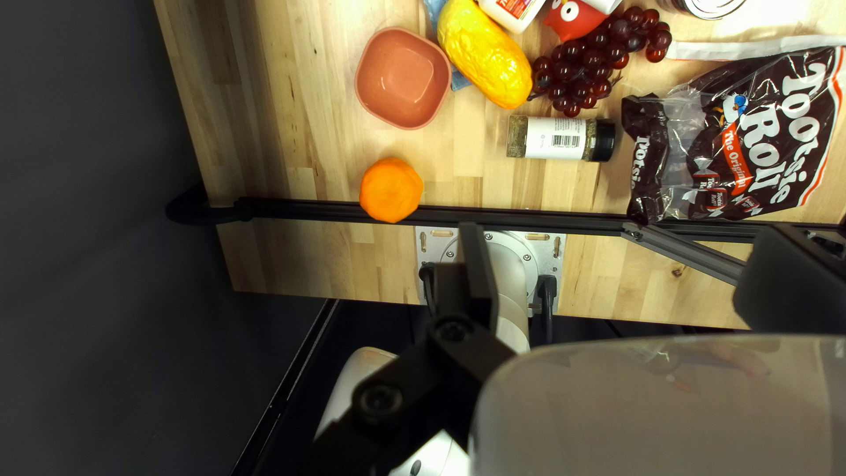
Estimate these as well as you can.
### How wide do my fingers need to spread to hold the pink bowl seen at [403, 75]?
Approximately 96 millimeters.

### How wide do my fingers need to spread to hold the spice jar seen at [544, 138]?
Approximately 41 millimeters.

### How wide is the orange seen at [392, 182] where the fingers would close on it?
Approximately 69 millimeters.

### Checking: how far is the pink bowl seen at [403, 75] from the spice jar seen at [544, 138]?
Approximately 163 millimeters.

